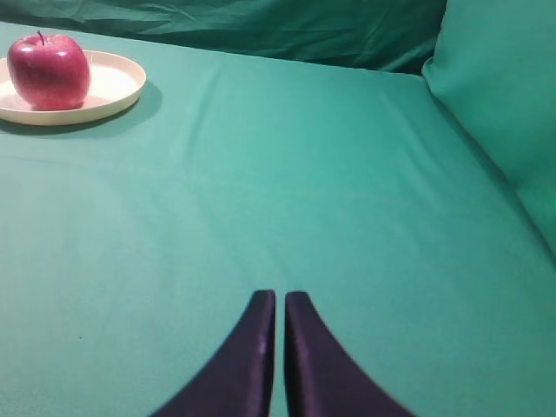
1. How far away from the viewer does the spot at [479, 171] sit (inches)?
18.4 in
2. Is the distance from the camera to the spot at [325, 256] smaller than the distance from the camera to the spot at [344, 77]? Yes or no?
yes
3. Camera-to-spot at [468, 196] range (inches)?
16.7 in
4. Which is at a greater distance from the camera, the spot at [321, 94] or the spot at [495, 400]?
the spot at [321, 94]
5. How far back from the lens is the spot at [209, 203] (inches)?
14.8 in
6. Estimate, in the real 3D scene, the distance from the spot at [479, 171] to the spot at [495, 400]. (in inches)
10.9 in
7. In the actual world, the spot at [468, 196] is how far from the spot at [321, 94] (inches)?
10.2 in
